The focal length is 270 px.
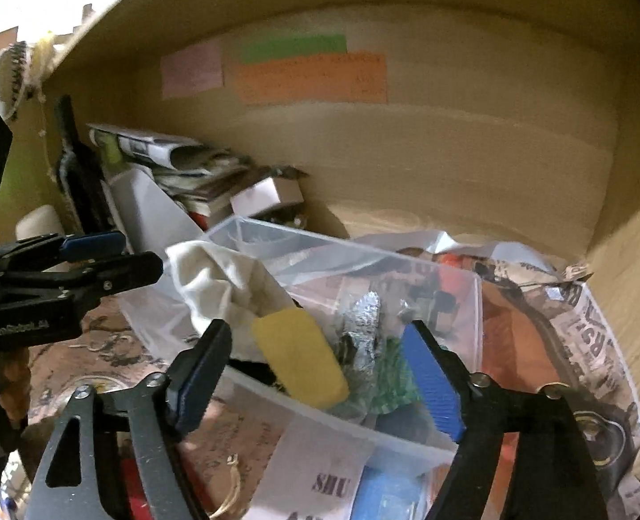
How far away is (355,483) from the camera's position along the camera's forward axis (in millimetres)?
138

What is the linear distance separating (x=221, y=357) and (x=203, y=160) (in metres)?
0.329

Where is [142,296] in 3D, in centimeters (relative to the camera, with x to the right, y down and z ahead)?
(-14.8, 3.2, 19.4)

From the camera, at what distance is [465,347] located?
167 mm

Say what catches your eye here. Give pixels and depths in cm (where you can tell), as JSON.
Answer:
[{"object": "yellow sponge", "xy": [299, 356], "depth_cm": 14.8}, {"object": "white cloth", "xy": [217, 281], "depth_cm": 17.5}, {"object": "clear plastic bin", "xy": [470, 311]}, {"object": "dark bottle", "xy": [79, 174]}]

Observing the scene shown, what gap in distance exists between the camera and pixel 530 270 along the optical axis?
0.993 feet

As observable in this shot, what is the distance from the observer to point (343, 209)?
0.379 m

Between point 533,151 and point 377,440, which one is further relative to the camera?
point 533,151

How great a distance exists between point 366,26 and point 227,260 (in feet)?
0.983

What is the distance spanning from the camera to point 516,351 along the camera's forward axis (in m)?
0.214

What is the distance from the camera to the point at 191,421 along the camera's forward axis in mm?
67

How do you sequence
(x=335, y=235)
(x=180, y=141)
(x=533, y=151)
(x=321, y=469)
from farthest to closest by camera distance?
1. (x=335, y=235)
2. (x=180, y=141)
3. (x=533, y=151)
4. (x=321, y=469)

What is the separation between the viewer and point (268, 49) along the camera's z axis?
0.282m

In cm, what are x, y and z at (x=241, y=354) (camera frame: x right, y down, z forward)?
(-5.5, 6.7, 18.0)

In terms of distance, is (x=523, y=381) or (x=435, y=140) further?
(x=435, y=140)

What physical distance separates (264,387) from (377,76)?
1.067 ft

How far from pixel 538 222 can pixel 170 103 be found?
1.980ft

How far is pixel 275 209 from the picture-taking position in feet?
1.119
